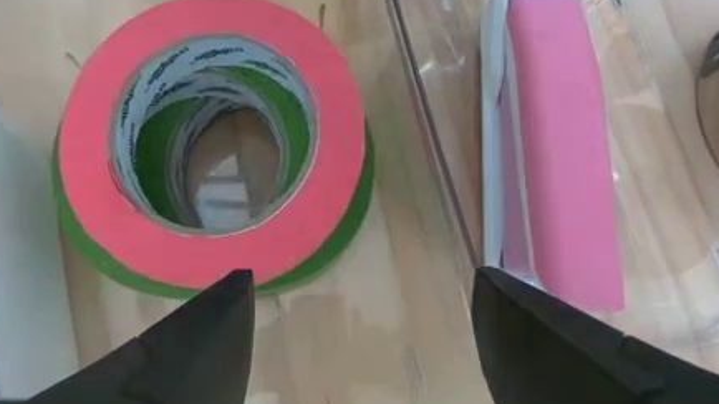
Q1. Distance from pixel x=396, y=10 to pixel x=708, y=121?
A) 34.3cm
B) 17.9cm
A1. B

Q2. What is the depth value of pixel x=497, y=156?
A) 57.6cm
B) 27.0cm
C) 122.8cm
A2. B

Q3. What distance is pixel x=708, y=121 from the camera at?
A) 15.9cm
B) 108.9cm
C) 57.4cm
D) 30.2cm
A3. D

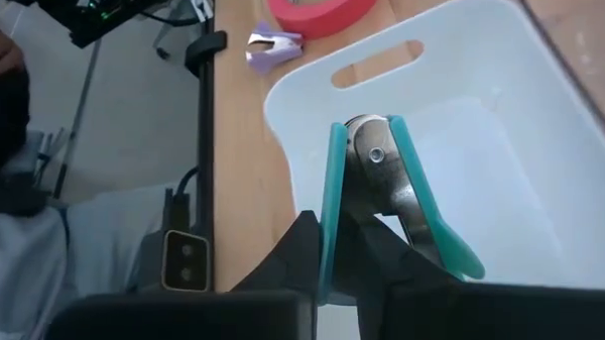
Q4. Distance from pixel x=58, y=177 to pixel x=197, y=53?
A) 332.5cm
B) 196.9cm
C) 116.5cm
A4. B

Q5. What is the depth value of pixel x=438, y=95?
A) 22.4cm
B) 40.3cm
A5. A

Q6. What distance is pixel x=342, y=215 from the camera at?
A) 6.6cm
B) 9.9cm
A6. B

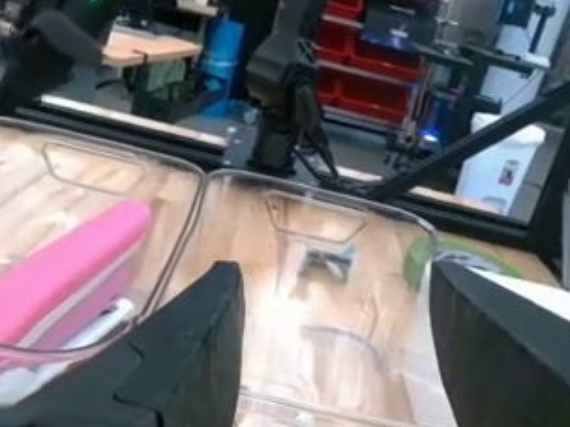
Q7. Distance from pixel x=407, y=72 to pixel x=366, y=98?
A) 61.1cm
B) 34.1cm
C) 109.3cm
A7. B

Q8. What is the depth value of pixel x=366, y=98?
A) 936.8cm
B) 201.0cm
C) 434.0cm
D) 2022.1cm
A8. C

Q9. What distance is pixel x=237, y=145 from the camera at?
A) 45.1cm
B) 79.3cm
A9. B

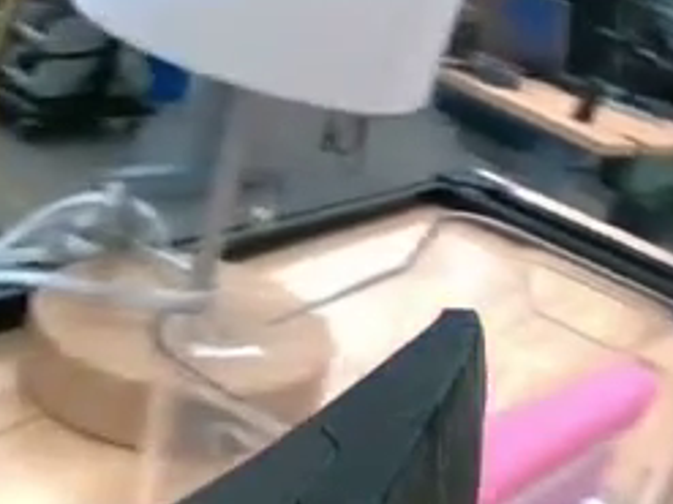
Q10. Distance from pixel x=521, y=88 to pixel x=6, y=333?
A) 111.6cm
B) 933.8cm
C) 226.6cm
D) 460.0cm
A10. C

Q11. What is the depth value of pixel x=72, y=445?
A) 19.2cm
B) 40.7cm
C) 9.0cm
D) 86.4cm
A11. B

Q12. What distance is pixel x=36, y=91 from the camera at?
A) 339.9cm
B) 230.6cm
A12. A

